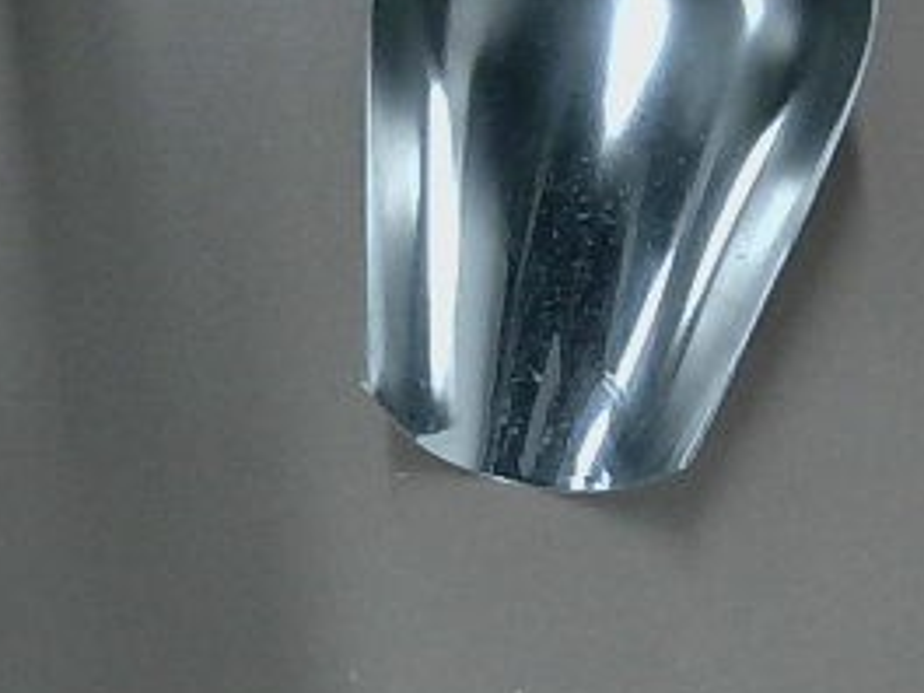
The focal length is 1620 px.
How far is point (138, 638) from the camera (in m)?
0.354
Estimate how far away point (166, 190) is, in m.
0.353
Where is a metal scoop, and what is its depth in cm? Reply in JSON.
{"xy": [624, 5], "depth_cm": 32.6}
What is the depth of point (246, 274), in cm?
35.3
